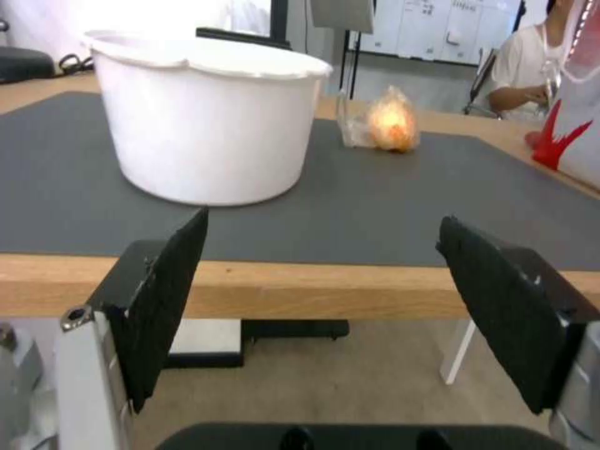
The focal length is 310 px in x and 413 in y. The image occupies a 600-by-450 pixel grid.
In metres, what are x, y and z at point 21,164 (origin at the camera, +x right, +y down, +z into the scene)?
(-0.262, -0.043, 0.281)

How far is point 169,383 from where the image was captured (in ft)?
3.45

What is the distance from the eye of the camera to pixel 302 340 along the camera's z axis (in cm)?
126.2

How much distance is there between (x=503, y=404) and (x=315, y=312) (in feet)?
4.21

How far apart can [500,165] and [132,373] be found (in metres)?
0.57

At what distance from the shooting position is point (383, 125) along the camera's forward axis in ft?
1.43

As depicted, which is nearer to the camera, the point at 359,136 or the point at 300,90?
the point at 300,90

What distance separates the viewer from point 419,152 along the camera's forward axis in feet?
1.61

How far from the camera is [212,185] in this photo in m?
0.26

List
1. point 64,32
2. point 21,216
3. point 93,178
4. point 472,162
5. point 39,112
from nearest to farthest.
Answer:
point 21,216
point 93,178
point 39,112
point 472,162
point 64,32

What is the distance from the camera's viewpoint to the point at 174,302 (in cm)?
10.1

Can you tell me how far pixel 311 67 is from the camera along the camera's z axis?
0.32 m

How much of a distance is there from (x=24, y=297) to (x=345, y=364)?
3.748 ft

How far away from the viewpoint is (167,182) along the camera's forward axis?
252 millimetres

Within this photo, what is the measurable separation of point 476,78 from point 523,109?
0.41 metres

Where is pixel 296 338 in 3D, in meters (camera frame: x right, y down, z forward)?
(-0.013, 0.352, 1.264)

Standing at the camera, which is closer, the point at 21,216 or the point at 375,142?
the point at 21,216

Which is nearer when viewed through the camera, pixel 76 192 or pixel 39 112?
pixel 76 192

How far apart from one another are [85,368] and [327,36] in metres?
2.91

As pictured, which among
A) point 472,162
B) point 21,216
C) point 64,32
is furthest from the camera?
point 64,32

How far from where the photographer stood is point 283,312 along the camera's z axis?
0.732ft

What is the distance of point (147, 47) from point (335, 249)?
0.911 ft

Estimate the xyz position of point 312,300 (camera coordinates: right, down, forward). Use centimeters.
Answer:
(0.9, 4.1, 22.1)
